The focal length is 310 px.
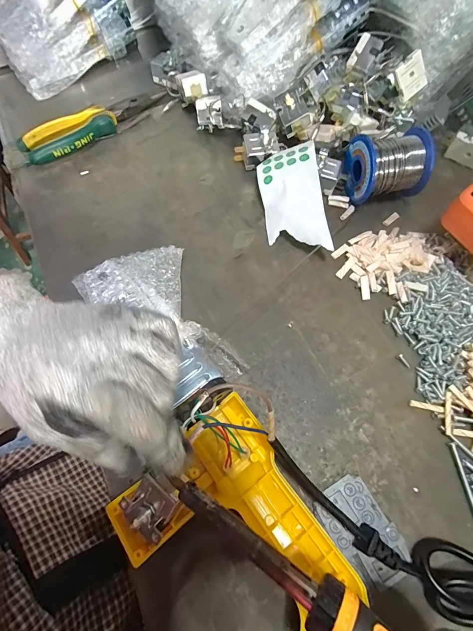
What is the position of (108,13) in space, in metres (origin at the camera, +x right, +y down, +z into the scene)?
(-0.166, -0.389, 0.397)

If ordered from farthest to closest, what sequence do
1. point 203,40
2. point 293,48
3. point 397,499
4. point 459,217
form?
point 203,40
point 293,48
point 459,217
point 397,499

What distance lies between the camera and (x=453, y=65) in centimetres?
34.9

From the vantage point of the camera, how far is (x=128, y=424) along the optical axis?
0.144 metres

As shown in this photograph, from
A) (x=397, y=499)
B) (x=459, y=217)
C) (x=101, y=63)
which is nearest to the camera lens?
(x=397, y=499)

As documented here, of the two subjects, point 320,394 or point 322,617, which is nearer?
point 322,617

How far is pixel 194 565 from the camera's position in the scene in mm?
218

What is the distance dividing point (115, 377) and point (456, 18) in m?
0.456

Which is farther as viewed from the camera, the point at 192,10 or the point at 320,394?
the point at 192,10

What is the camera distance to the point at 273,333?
0.285m

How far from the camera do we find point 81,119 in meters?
0.369

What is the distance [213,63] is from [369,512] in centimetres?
48.7

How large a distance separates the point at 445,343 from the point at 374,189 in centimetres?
16.3

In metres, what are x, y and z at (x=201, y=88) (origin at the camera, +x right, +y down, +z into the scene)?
(-0.041, -0.270, 0.367)

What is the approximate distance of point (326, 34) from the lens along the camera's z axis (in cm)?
32.9

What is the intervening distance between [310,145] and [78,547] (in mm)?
481

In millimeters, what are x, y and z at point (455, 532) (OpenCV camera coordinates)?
(159, 158, 223)

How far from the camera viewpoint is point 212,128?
1.237ft

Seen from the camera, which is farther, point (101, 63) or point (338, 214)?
point (101, 63)

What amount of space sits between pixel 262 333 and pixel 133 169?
250mm

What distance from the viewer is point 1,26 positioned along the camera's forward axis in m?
0.363

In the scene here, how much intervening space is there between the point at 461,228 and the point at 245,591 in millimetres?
330

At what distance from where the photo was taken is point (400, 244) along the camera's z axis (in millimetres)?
298
